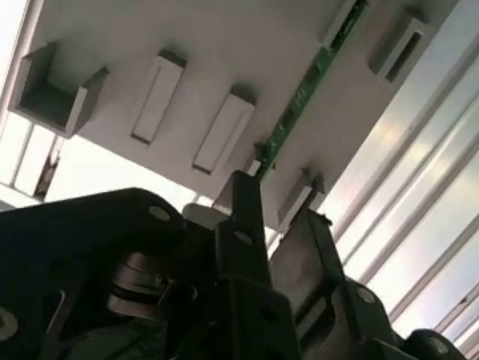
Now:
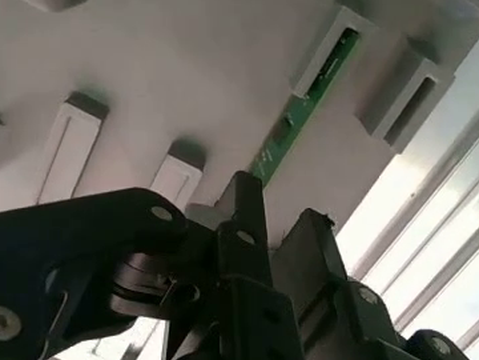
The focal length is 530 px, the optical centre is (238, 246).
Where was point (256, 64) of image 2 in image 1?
[294, 26]
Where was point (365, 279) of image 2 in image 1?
[375, 194]
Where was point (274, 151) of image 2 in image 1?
[307, 89]
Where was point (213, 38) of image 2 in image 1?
[263, 7]
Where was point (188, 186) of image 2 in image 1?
[242, 120]
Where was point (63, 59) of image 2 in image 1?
[156, 24]
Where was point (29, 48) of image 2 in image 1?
[132, 17]
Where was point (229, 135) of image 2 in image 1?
[273, 79]
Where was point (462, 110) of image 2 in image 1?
[446, 59]
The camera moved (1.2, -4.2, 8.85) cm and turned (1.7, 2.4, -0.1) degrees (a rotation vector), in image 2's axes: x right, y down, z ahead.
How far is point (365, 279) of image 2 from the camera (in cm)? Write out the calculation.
Match in image 1: (375, 194)
Lens distortion: small
Corrected for the turn = (375, 194) rotated by (-1.7, -2.4, 0.1) degrees = (351, 210)
Parallax in y = 210 − 279 = -69 px
Pixels from centre = 210 − 246 = -36 px
Depth = (focal length × move down − pixels from centre × move ahead) ÷ parallax = (530 × (-4.2) − (-36) × 8.85) ÷ (-69) = (-2226 − (-318.6)) ÷ (-69) = -1907.4 ÷ (-69) = 27.6 cm
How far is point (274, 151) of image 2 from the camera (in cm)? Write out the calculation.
Match in image 1: (307, 89)
Lens distortion: small
Corrected for the turn = (307, 89) rotated by (-1.7, -2.4, 0.1) degrees = (284, 107)
Parallax in y = 107 − 151 = -44 px
Pixels from centre = 107 − 246 = -139 px
Depth = (focal length × move down − pixels from centre × move ahead) ÷ parallax = (530 × (-4.2) − (-139) × 8.85) ÷ (-44) = (-2226 − (-1230.15)) ÷ (-44) = -995.85 ÷ (-44) = 22.6 cm
